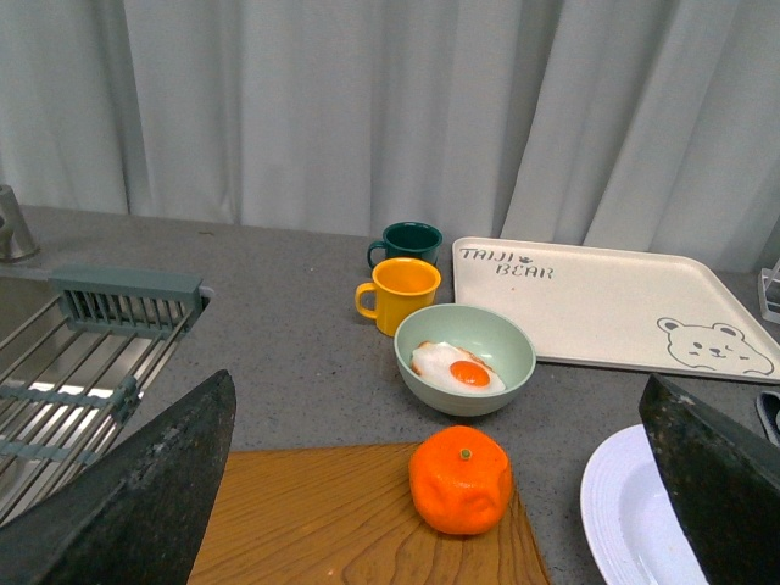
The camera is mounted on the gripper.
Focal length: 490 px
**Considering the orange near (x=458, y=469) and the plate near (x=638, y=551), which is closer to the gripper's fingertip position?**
the orange

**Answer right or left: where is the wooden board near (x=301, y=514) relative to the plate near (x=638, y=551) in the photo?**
left

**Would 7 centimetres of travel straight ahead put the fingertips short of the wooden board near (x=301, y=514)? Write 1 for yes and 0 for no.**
1

